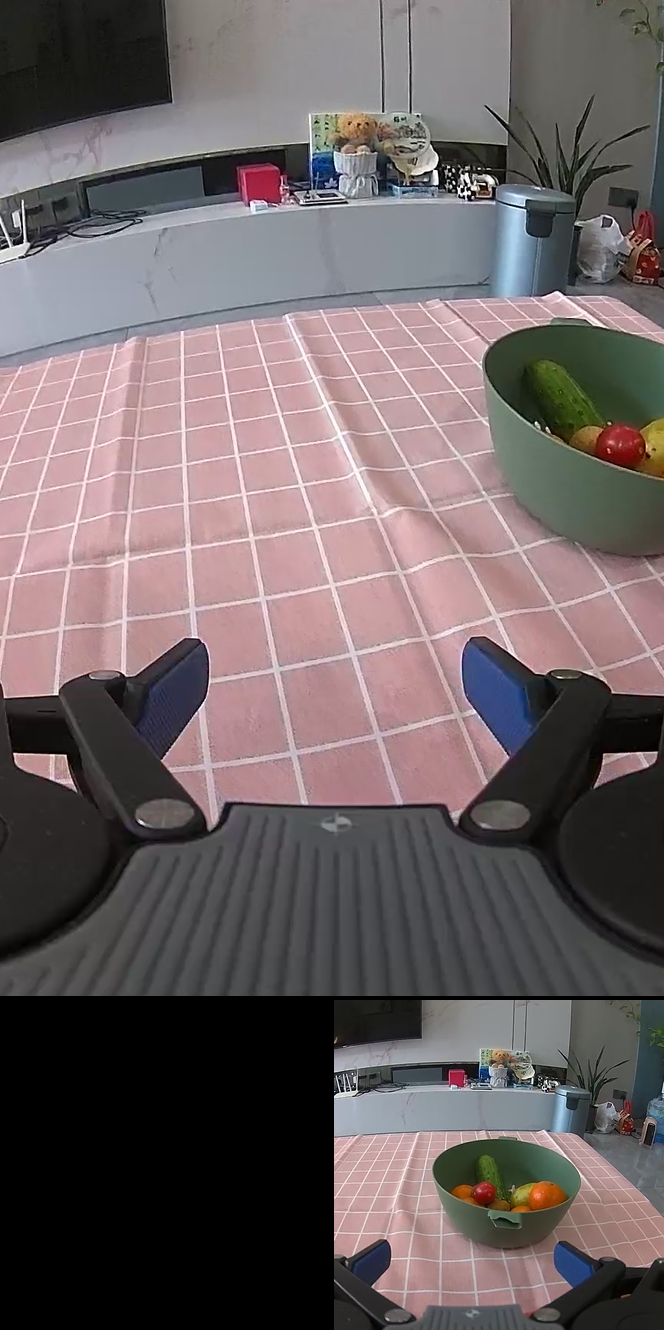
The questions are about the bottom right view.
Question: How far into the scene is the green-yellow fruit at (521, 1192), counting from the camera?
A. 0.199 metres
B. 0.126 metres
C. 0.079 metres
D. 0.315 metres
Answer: D

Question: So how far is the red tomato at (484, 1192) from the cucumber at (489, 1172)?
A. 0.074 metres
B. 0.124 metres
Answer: A

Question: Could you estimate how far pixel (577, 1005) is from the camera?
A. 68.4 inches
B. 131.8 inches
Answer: A

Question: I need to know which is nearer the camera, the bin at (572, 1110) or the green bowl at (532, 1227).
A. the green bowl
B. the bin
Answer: A

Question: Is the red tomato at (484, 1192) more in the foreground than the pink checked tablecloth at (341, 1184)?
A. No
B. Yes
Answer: B

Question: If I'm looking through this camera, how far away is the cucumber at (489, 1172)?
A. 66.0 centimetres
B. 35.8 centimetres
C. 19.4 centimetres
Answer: B

